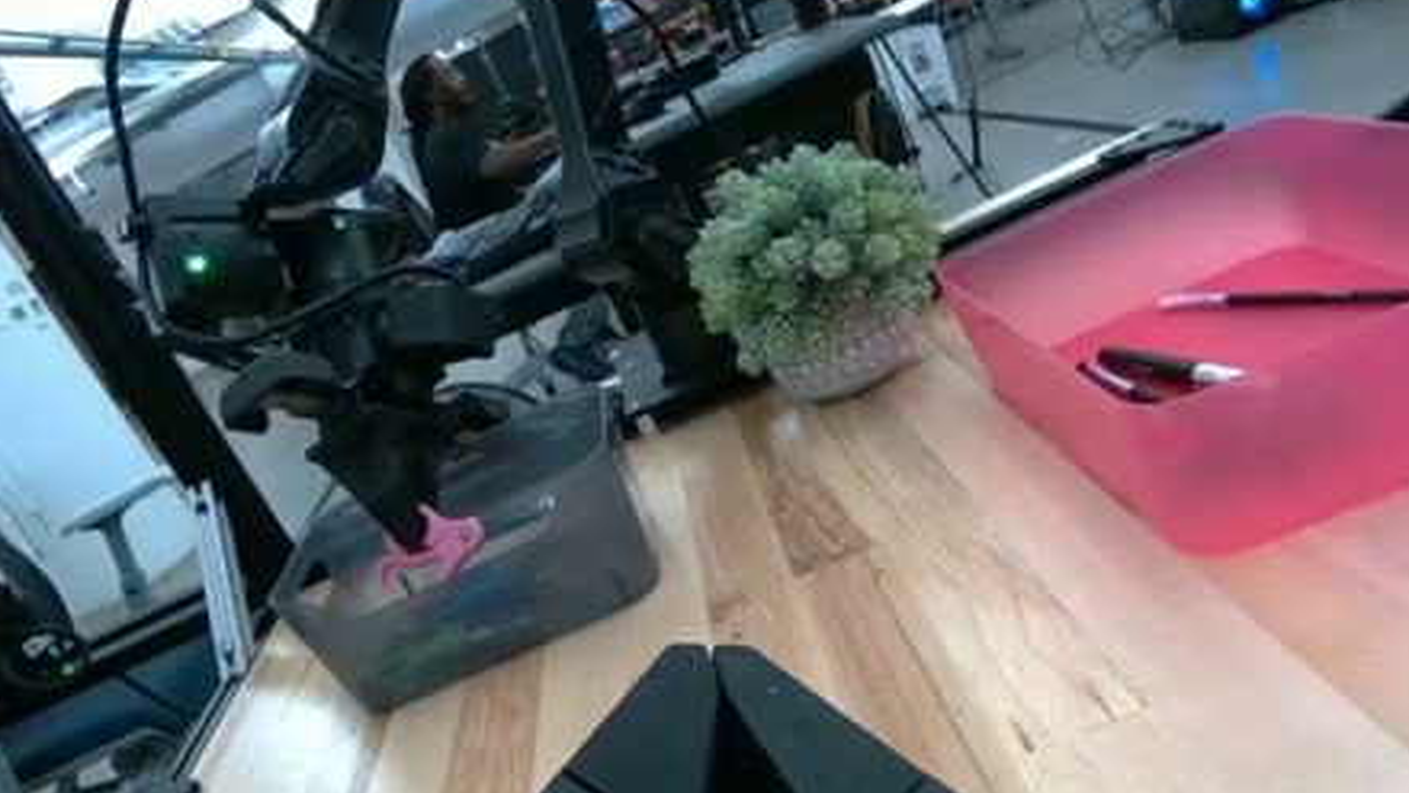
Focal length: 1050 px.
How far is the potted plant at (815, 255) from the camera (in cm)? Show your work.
Actual size ~ 13.7 cm
Edge pixels: (776, 380), (850, 148)
Size in the image = sqrt((850 - 776)**2 + (380 - 148)**2) = 244 px
Distance from the camera = focal length * actual size / size in the image = 1050 * 13.7 / 244 = 59.0 cm
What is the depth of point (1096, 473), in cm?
43.1
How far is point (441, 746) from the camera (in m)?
0.500
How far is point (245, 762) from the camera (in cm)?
57.9
